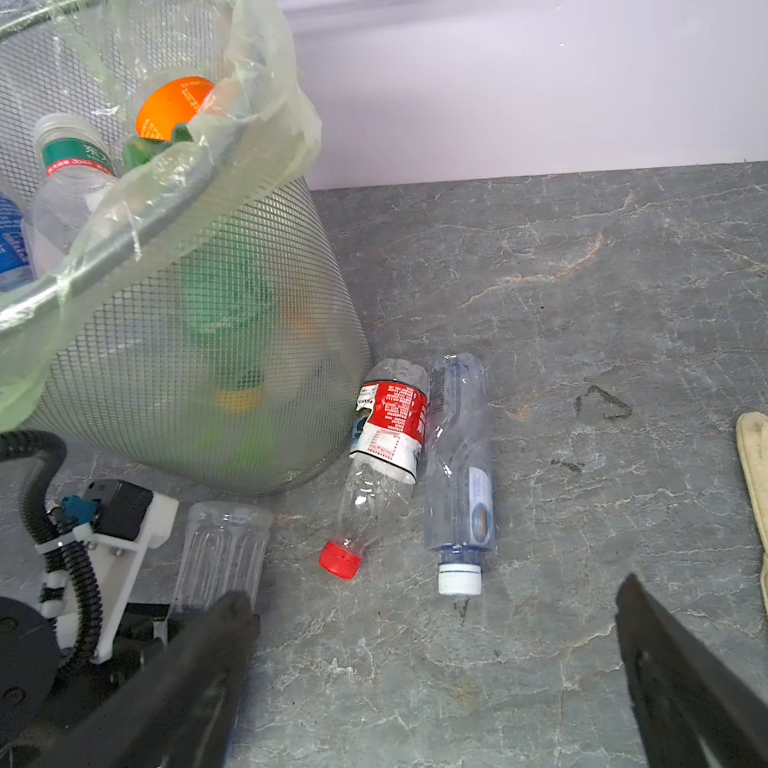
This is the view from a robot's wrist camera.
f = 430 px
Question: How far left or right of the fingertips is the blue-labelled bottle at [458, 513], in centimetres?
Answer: 2.2 cm right

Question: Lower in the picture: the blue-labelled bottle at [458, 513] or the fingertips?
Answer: the fingertips

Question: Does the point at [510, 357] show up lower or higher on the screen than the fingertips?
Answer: higher

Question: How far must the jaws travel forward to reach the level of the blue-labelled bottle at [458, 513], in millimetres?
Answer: ~182 mm

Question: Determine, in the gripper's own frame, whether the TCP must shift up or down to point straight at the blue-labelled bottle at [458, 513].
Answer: down

